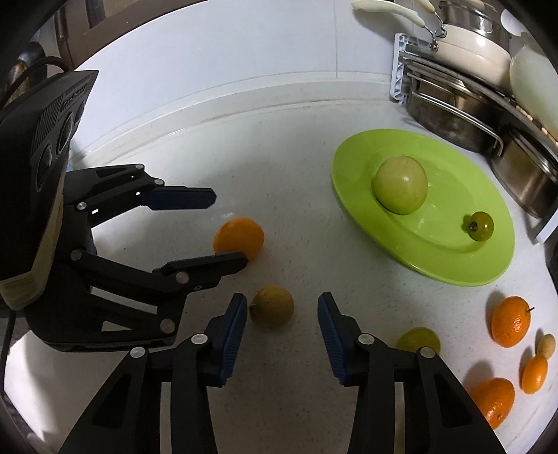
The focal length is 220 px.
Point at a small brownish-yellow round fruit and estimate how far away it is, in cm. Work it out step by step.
Location: (272, 308)
Edges: (253, 297), (290, 317)
Apparent span = √((290 - 253)² + (317 - 297)²) = 42 px
True span ≈ 2.5 cm
Distance from the camera = focal length × true span / apparent span = 220 × 2.5 / 42 = 13.1 cm
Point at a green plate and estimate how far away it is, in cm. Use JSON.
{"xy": [429, 240], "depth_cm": 15.2}
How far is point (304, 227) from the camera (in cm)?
17.9
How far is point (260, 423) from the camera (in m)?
0.095
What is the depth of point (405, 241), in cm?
14.3
